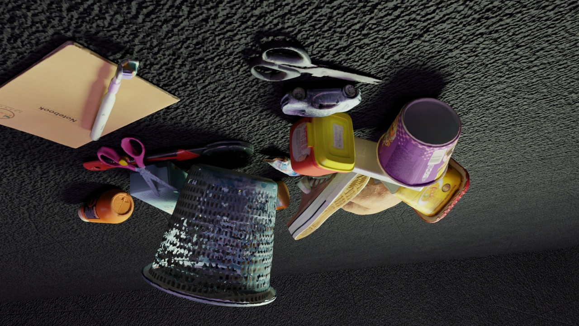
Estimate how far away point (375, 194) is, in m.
0.86
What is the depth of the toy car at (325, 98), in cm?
53.1
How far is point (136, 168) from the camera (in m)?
0.64
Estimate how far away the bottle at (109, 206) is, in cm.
82.7
